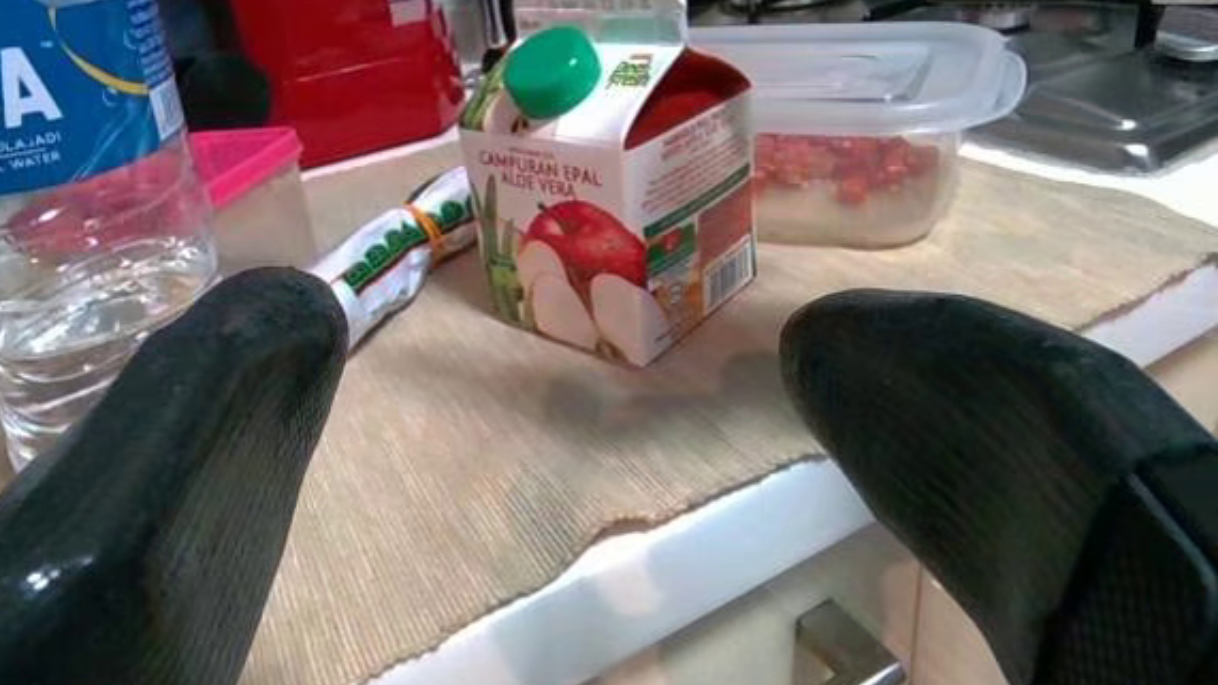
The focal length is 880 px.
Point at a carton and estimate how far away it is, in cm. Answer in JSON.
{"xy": [611, 203], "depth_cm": 24.5}
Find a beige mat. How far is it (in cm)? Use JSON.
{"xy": [491, 425], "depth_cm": 24.7}
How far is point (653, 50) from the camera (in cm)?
25.4
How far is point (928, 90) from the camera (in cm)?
30.8
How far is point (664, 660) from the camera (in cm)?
24.1
